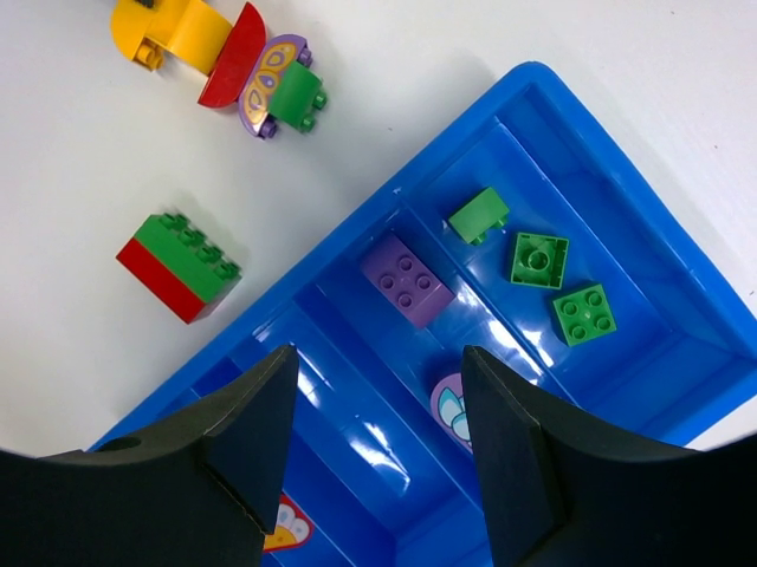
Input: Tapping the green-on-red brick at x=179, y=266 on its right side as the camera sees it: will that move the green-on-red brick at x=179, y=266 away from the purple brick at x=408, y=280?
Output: yes
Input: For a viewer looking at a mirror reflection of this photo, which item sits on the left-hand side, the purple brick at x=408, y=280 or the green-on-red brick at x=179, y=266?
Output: the purple brick
